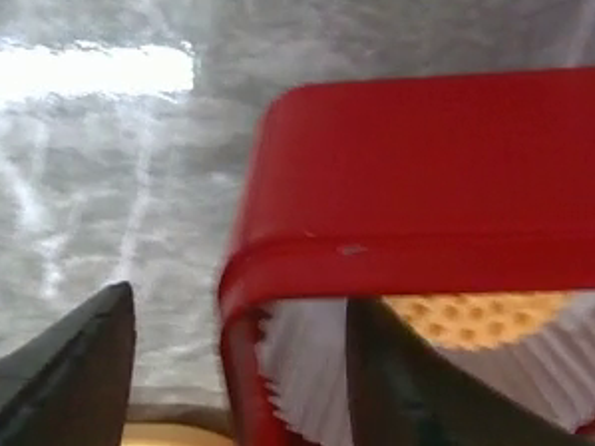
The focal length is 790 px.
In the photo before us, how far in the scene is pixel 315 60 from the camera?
0.156 meters

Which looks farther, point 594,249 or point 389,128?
point 389,128

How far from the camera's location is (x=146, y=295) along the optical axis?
0.193 metres

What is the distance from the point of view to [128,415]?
0.217m

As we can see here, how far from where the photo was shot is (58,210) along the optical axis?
0.592ft

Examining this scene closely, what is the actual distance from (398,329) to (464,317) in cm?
5.9

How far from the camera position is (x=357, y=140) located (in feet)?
0.446

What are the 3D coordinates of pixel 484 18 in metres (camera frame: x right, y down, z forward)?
(0.035, -0.039, 0.149)

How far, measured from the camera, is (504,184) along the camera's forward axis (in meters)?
0.117

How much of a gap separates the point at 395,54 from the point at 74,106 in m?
0.068

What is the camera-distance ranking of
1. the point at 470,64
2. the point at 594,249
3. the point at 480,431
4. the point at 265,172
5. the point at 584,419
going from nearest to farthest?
the point at 480,431 → the point at 594,249 → the point at 265,172 → the point at 470,64 → the point at 584,419

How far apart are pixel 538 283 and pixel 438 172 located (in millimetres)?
25

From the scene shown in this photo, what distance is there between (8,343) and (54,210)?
1.89 inches

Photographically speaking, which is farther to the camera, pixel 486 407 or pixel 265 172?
pixel 265 172

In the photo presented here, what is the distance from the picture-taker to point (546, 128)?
0.132 metres

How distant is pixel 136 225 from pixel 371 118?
67 mm

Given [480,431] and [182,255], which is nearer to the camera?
[480,431]

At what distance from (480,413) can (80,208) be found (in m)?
0.118

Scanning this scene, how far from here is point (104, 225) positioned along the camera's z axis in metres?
0.182

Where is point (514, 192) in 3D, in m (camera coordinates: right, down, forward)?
(0.031, -0.005, 0.115)

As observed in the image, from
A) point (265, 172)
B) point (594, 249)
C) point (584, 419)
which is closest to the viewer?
point (594, 249)

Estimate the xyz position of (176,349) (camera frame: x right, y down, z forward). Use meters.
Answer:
(-0.032, 0.033, 0.203)

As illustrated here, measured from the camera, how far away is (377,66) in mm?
155
